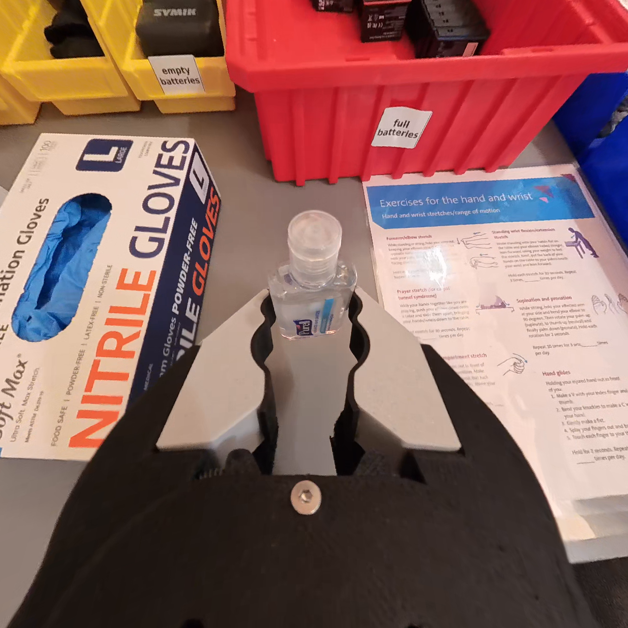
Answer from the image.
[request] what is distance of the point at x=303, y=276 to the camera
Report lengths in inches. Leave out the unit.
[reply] 3.9
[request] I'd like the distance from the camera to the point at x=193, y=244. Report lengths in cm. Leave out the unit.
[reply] 19.6
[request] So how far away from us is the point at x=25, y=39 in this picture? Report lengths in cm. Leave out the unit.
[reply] 24.9
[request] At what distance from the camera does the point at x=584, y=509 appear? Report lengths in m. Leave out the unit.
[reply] 0.169
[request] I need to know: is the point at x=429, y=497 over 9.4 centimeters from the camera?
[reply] no
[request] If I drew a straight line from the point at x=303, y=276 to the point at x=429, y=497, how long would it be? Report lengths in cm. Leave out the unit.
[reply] 7.3
